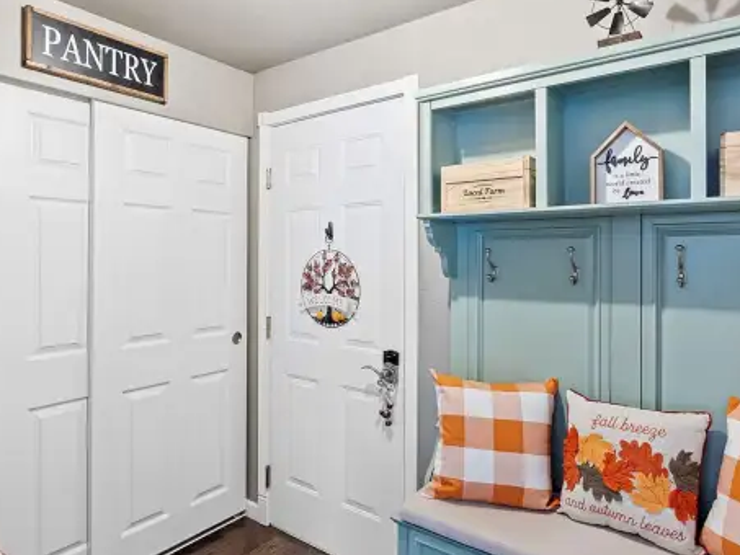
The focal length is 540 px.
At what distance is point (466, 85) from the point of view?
5.86 ft

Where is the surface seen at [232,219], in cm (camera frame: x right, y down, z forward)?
(-70, -30, 276)

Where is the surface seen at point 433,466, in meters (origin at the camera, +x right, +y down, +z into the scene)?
(0.22, 0.66, 1.91)

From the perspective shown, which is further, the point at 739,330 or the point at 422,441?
the point at 422,441

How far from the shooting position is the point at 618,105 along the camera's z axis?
173 centimetres

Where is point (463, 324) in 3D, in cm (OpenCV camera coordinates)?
(36, 18, 208)

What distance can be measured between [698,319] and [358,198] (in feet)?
4.54

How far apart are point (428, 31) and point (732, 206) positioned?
133 cm

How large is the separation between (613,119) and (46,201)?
2.08 meters

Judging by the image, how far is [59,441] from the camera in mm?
2152

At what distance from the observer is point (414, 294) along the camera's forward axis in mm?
2227

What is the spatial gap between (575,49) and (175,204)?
70.8 inches

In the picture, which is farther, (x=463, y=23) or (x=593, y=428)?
(x=463, y=23)

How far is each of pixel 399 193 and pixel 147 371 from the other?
1370mm

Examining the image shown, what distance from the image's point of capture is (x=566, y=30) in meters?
1.86

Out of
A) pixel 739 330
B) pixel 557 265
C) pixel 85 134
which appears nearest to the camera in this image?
pixel 739 330

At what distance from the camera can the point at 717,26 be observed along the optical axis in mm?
1347

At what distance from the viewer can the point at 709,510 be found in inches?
59.6

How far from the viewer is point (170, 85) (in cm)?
249

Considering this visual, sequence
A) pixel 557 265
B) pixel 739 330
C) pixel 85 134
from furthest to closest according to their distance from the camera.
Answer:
pixel 85 134, pixel 557 265, pixel 739 330

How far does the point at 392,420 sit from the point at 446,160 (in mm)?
1109

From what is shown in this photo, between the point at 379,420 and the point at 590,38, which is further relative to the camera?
the point at 379,420

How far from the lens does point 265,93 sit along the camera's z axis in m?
2.81
